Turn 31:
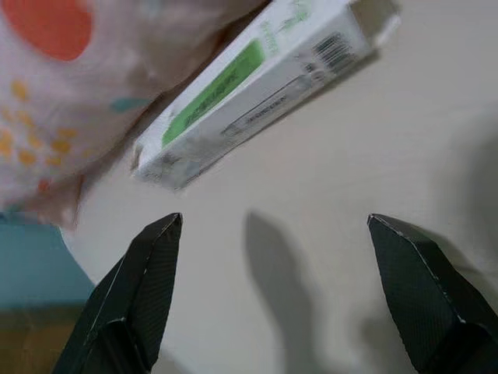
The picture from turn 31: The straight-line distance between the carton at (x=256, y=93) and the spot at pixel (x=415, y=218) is 3.0 inches.
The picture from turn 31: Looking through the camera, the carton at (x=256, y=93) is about 5.2 inches away.
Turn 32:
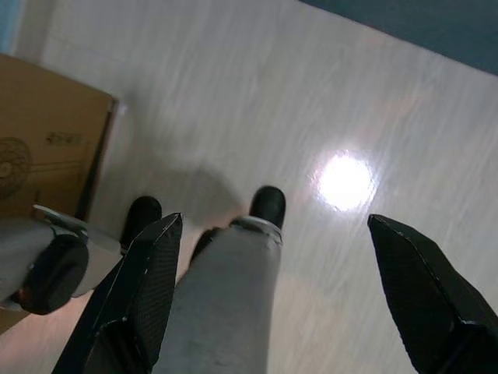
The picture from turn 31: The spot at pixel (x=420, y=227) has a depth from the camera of 4.1 inches.
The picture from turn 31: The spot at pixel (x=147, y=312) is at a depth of 2.9 inches.
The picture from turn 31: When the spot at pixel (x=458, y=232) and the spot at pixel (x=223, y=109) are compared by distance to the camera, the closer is the spot at pixel (x=458, y=232).
